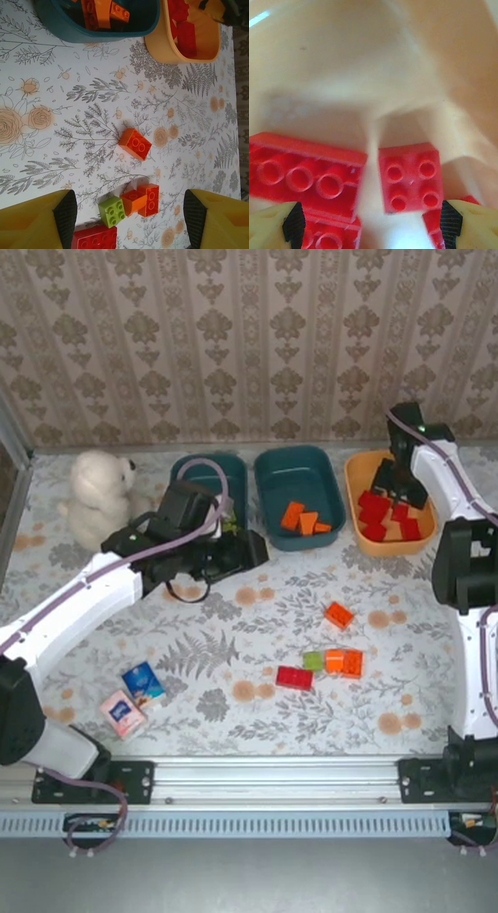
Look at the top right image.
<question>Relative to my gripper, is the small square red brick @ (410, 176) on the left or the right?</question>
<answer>Right</answer>
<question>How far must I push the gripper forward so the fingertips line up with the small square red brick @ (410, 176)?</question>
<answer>3.0 centimeters</answer>
